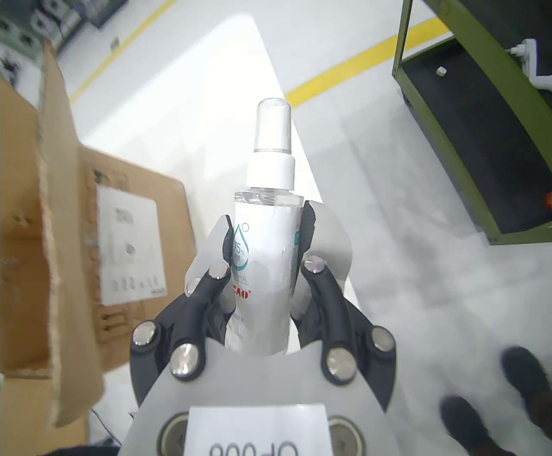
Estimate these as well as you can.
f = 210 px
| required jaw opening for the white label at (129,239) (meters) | 0.072 |
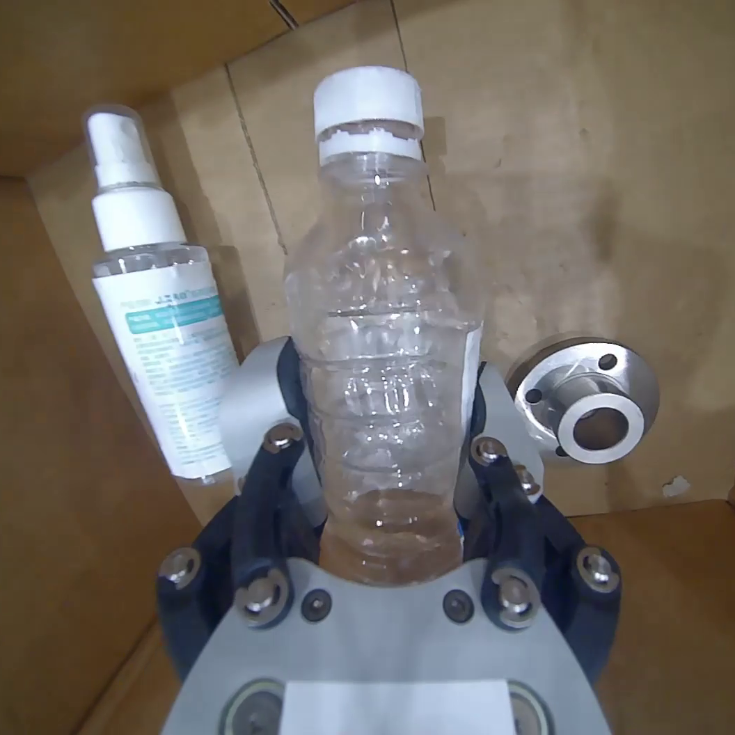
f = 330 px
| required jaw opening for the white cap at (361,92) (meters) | 0.029 |
